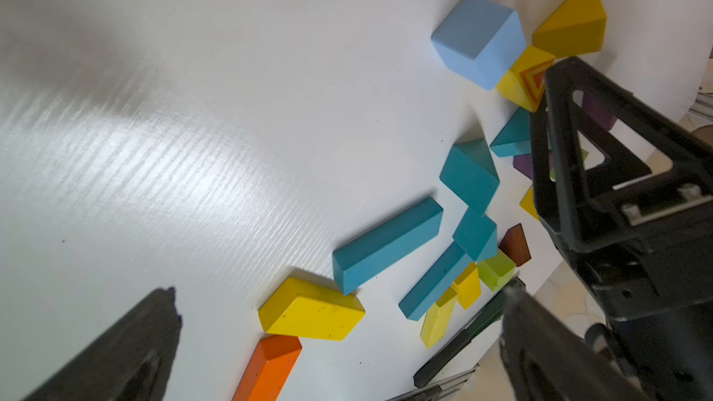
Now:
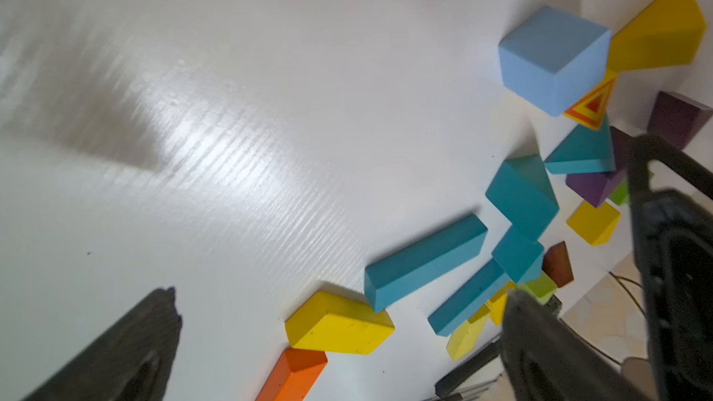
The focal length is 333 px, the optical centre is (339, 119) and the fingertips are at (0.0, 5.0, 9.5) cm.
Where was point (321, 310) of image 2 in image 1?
[292, 293]
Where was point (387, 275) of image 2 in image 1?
[353, 257]
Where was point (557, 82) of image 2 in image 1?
[477, 66]
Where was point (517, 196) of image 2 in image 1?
[469, 179]
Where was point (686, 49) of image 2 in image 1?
[595, 38]
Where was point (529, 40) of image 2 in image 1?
[454, 27]
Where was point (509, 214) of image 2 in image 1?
[464, 197]
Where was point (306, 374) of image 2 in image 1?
[281, 362]
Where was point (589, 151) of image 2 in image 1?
[529, 133]
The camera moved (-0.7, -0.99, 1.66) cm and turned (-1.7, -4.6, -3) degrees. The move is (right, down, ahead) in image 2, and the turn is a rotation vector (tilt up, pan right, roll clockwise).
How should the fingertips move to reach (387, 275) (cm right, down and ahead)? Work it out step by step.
Same point in image 1: (353, 257)
Lens distortion: small
Corrected for the turn = (353, 257) rotated by (1.7, 4.6, 3) degrees = (373, 248)
Disparity in y = 248 − 275 = -27 px
Pixels from centre = 248 − 119 = 129 px
Depth = (focal length × move down − pixels from centre × move ahead) ÷ disparity = (333 × (-0.99) − 129 × 1.66) ÷ (-27) = (-329.67 − 214.14) ÷ (-27) = -543.81 ÷ (-27) = 20.1 cm
Right of the camera ≈ 2.9 cm
Down from the camera ≈ 8.8 cm
From the fingertips = (right, down, depth) − fingertips = (2.9, 8.8, 20.1) − (0.0, 5.0, 9.5) = (2.9, 3.8, 10.6) cm
Would closing now pinch that exact spot? no
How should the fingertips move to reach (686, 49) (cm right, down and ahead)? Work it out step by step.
Same point in image 1: (595, 38)
Lens distortion: small
Corrected for the turn = (595, 38) rotated by (1.7, 4.6, 3) degrees = (647, 37)
Disparity in x = 647 − 686 = -39 px
Pixels from centre = 647 − 339 = 308 px
Depth = (focal length × move right − pixels from centre × move ahead) ÷ disparity = (333 × (-0.7) − 308 × 1.66) ÷ (-39) = (-233.1 − 511.28) ÷ (-39) = -744.38 ÷ (-39) = 19.1 cm
Right of the camera ≈ 19.9 cm
Down from the camera ≈ -3.8 cm
From the fingertips = (right, down, depth) − fingertips = (19.9, -3.8, 19.1) − (0.0, 5.0, 9.5) = (19.9, -8.8, 9.6) cm
Would closing now pinch that exact spot? no
